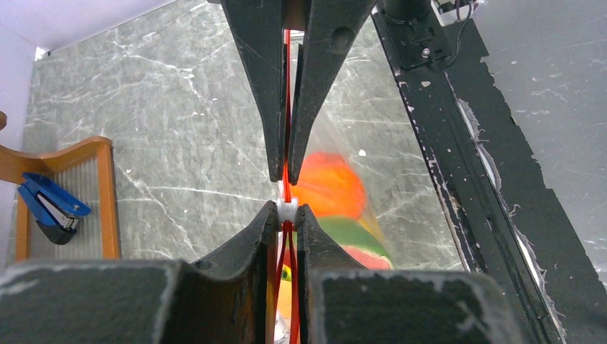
<question>Work out how far the spot at pixel (x=442, y=137) is from the camera's viewpoint. Answer in cm.</question>
<answer>39.4</answer>
<question>which is deeper the spot at pixel (x=353, y=292) or the spot at pixel (x=245, y=180)</question>
<answer>spot at pixel (x=245, y=180)</answer>
<question>How far back from the lens is the spot at pixel (x=58, y=198) in cm?</question>
<answer>46.6</answer>
